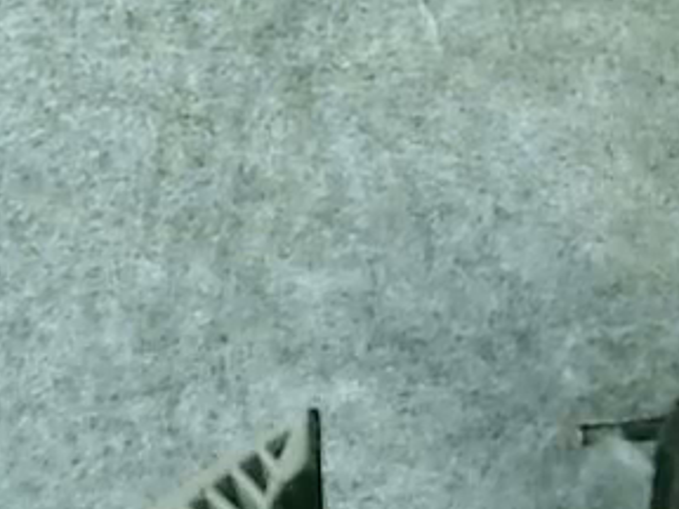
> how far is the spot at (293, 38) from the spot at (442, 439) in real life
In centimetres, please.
7.7 centimetres.
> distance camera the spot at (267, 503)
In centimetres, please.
10.8 centimetres.
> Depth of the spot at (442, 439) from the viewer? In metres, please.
0.172 metres.
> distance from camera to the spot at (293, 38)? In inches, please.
7.6 inches.
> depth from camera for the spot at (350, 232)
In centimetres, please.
18.3 centimetres.
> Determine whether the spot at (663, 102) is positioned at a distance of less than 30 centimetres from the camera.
Yes.
